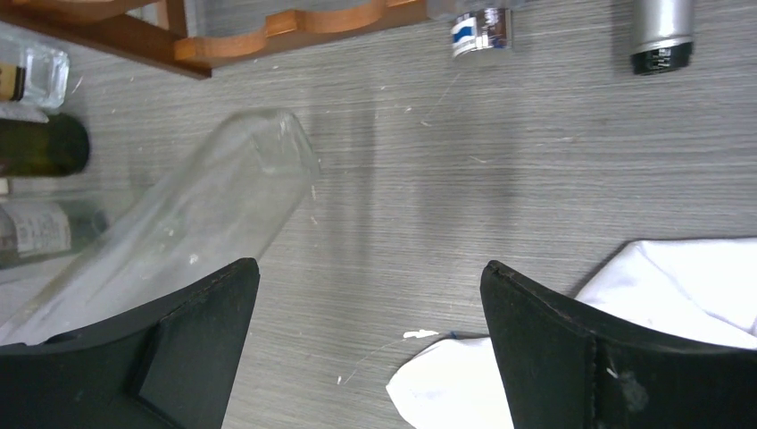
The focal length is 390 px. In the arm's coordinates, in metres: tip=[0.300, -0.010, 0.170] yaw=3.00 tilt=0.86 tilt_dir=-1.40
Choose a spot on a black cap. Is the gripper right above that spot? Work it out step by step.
Black cap: at (661, 60)
Going straight down, the gripper lands at: (437, 229)
Offset right in the picture ≈ 0.130 m
Offset up in the picture ≈ 0.102 m
Picture right, in the arm's axes = (cos(yaw), sin(yaw)) = (cos(3.00), sin(3.00)) = (-0.990, 0.141)
Picture up, in the arm's axes = (-sin(yaw), cos(yaw)) = (-0.141, -0.990)
Move = offset right × picture right + offset up × picture up = 0.130 × (-0.990, 0.141) + 0.102 × (-0.141, -0.990) = (-0.143, -0.083) m
Target = tip + move = (0.300, -0.010) + (-0.143, -0.083) = (0.157, -0.093) m
Distance to move = √((-0.143)² + (-0.083)²) = 0.165 m
Lined up (within 0.02 m)? 0.165 ≥ 0.02, so no
